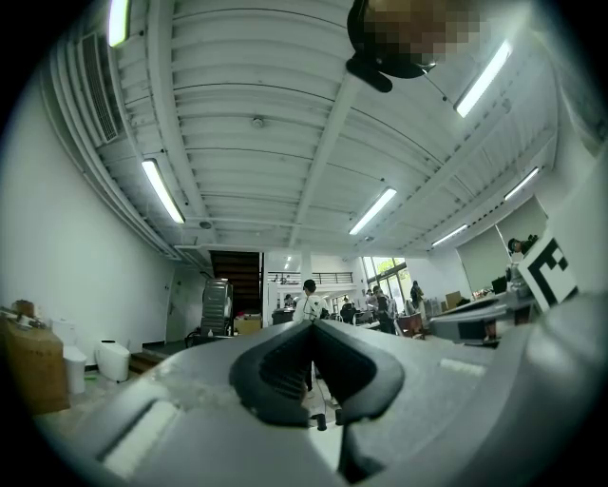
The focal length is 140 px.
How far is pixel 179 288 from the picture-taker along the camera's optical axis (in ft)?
10.271

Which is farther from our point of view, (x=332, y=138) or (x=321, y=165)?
(x=321, y=165)

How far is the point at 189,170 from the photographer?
135.4cm

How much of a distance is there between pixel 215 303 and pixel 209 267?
175.7cm

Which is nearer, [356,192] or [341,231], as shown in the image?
[356,192]

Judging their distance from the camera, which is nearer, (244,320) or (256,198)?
(256,198)

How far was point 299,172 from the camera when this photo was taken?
1.723 meters

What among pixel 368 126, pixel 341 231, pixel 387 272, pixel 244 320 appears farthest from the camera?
pixel 387 272

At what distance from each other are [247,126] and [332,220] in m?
2.026

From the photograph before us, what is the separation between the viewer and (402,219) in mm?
2418

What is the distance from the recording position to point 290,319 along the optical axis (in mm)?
2741

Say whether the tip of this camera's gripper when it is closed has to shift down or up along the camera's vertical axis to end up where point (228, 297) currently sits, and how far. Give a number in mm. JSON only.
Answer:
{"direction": "down", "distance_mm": 995}

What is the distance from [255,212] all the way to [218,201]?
2.026ft

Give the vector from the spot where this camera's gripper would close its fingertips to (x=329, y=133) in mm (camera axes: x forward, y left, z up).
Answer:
(1059, -194, 1159)

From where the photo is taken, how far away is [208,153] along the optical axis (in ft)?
4.220

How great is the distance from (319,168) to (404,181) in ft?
4.610

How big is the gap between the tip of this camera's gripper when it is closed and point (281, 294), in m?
5.166

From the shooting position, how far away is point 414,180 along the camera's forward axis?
183.5cm

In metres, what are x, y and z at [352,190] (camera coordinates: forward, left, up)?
(2.044, -0.678, 0.862)

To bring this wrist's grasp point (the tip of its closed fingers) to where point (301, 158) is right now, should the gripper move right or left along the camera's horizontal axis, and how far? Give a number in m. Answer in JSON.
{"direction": "left", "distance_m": 0.088}

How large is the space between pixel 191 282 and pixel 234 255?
6.776ft

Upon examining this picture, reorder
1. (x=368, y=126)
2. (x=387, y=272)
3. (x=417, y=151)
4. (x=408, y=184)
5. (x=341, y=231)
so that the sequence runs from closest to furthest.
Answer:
1. (x=368, y=126)
2. (x=417, y=151)
3. (x=408, y=184)
4. (x=341, y=231)
5. (x=387, y=272)

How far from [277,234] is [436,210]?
11.708 feet

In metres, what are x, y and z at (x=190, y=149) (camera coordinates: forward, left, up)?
(1.171, 1.351, 1.118)

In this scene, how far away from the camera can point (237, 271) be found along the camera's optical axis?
3.449 m

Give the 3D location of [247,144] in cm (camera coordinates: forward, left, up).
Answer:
(129.5, 66.5, 112.8)

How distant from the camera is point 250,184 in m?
1.794
